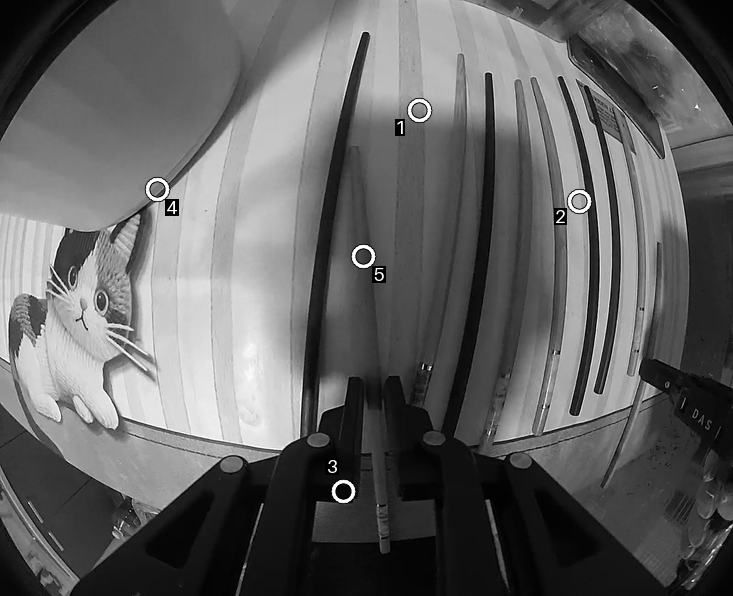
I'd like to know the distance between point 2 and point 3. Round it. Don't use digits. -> eighteen centimetres
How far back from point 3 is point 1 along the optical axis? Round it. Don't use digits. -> four centimetres
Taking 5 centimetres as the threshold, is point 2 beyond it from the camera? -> yes
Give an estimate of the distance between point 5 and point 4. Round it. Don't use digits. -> ten centimetres
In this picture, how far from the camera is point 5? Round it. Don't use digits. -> eleven centimetres
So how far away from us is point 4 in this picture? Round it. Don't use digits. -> nine centimetres
